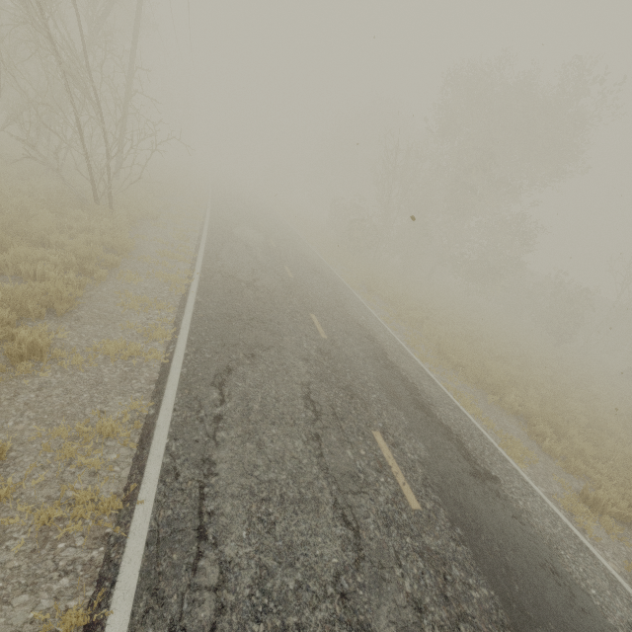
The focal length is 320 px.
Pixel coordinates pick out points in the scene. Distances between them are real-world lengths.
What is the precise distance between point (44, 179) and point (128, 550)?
15.0 metres

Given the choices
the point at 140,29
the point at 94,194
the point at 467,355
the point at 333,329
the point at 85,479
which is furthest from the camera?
the point at 140,29

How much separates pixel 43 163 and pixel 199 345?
900 cm

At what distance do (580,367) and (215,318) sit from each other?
22.0 m

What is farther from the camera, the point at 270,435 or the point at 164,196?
the point at 164,196

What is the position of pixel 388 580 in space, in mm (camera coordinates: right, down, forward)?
(822, 2993, 3580)

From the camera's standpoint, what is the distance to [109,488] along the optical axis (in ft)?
11.6

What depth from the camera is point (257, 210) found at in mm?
28375

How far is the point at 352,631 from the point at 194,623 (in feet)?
4.85

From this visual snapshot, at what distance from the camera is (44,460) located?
11.8ft

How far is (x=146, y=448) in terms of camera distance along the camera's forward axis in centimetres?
405

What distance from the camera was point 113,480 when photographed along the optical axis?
3572mm

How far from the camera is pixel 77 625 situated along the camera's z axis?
8.24 ft

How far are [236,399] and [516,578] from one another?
185 inches

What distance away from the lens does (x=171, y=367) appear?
5570 mm

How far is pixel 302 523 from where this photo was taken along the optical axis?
12.5 ft

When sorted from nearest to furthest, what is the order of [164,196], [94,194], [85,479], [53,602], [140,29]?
[53,602] → [85,479] → [94,194] → [164,196] → [140,29]

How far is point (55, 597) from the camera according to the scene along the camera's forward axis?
2.65 m

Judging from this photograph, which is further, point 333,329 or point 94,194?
point 94,194

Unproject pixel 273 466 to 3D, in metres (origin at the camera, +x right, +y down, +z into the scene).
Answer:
(-0.60, 2.10, 4.41)

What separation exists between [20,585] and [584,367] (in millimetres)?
28593

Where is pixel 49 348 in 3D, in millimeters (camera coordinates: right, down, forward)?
(-4306, 519, 5113)

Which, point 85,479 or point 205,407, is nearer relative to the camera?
point 85,479
